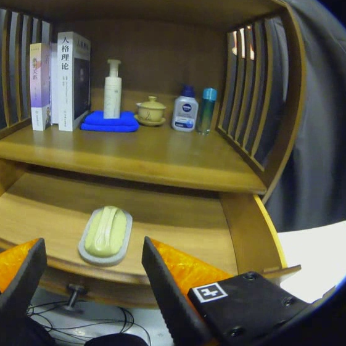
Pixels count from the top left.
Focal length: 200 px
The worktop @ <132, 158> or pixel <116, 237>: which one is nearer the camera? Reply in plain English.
The nearer one is pixel <116, 237>.
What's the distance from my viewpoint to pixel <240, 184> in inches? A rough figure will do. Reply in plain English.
Somewhere near 13 inches.
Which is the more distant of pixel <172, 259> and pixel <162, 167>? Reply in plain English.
The farther one is pixel <162, 167>.
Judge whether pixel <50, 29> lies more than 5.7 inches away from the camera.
Yep
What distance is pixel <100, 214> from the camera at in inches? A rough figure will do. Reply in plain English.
Maybe 12 inches.
